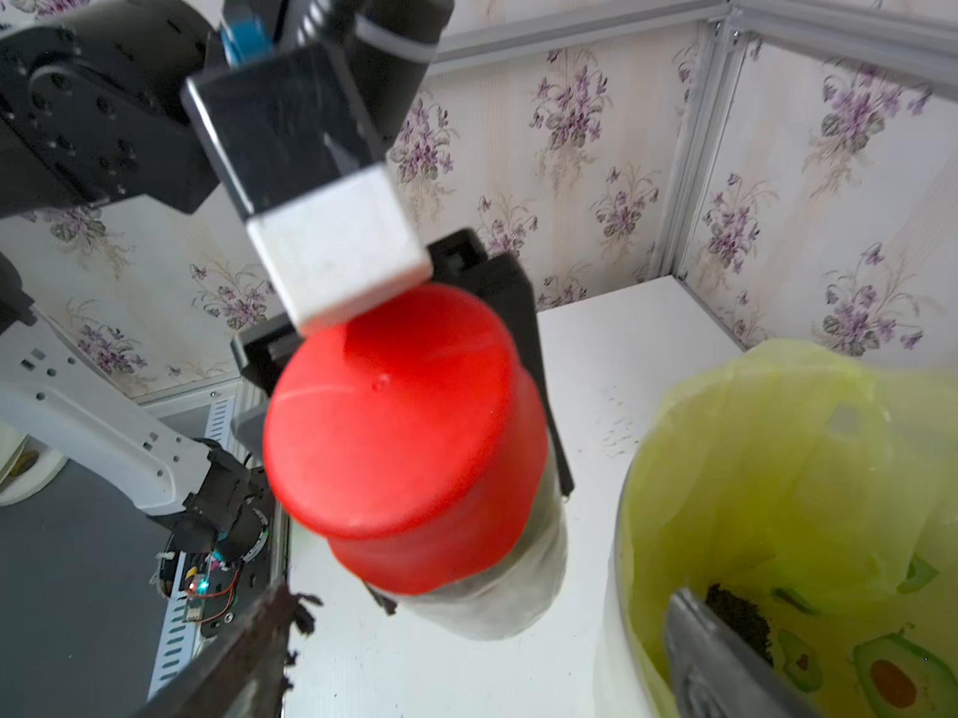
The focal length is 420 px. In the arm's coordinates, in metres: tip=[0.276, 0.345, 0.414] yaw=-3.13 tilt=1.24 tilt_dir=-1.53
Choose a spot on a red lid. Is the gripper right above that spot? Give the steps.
Red lid: at (406, 421)
Where the gripper would land: (474, 614)
Offset right in the picture ~ -0.010 m
Offset up in the picture ~ 0.019 m
Picture right, in the arm's axes = (cos(yaw), sin(yaw)) = (cos(-3.13), sin(-3.13)) = (-1.000, -0.012)
Picture up, in the arm's axes = (-sin(yaw), cos(yaw)) = (0.012, -1.000)
Move = offset right * picture right + offset up * picture up = -0.010 * (-1.000, -0.012) + 0.019 * (0.012, -1.000) = (0.010, -0.019) m
New position = tip + move = (0.276, 0.345) + (0.010, -0.019) = (0.286, 0.326) m
Length of the move = sqrt(0.010**2 + (-0.019)**2) = 0.021 m
Lined up (within 0.02 m)? 0.021 >= 0.02, so no
